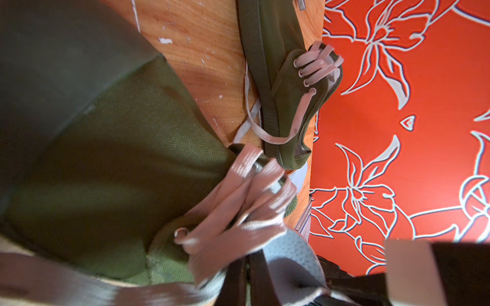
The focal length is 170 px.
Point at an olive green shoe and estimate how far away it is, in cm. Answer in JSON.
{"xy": [286, 69], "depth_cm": 19.0}
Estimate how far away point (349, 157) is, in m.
0.614
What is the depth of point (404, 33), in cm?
49.4
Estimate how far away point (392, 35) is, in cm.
50.8
